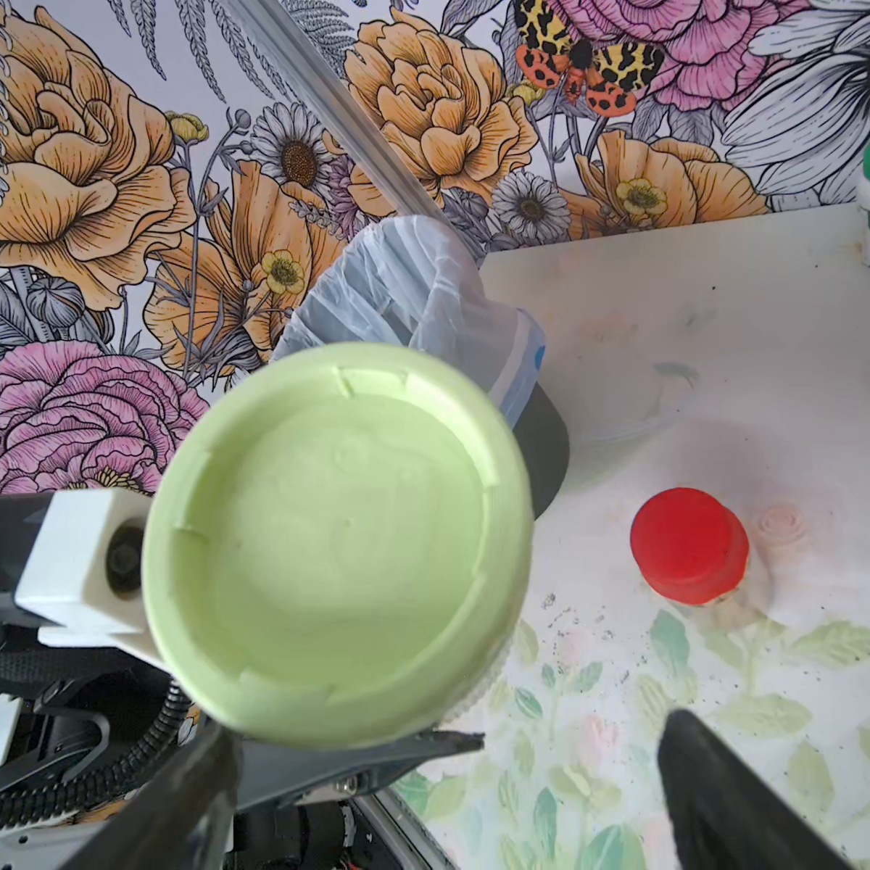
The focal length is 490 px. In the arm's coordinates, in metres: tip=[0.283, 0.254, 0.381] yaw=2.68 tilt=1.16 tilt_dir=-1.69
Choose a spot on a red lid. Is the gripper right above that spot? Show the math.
Red lid: pixel (689, 539)
Going straight down, the gripper lands at: (454, 733)
Error right in the image ≈ 0.007 m
Error up in the image ≈ 0.124 m
Image right, in the arm's axes = (cos(yaw), sin(yaw)) = (cos(2.68), sin(2.68)) = (-0.895, 0.445)
Image up, in the arm's axes = (-sin(yaw), cos(yaw)) = (-0.445, -0.895)
Move = error right × image right + error up × image up = 0.007 × (-0.895, 0.445) + 0.124 × (-0.445, -0.895) = (-0.061, -0.108) m
Goal = tip + move = (0.283, 0.254) + (-0.061, -0.108) = (0.222, 0.146) m
Distance to move = √((-0.061)² + (-0.108)²) = 0.124 m
Lined up (within 0.02 m)? 0.124 ≥ 0.02, so no
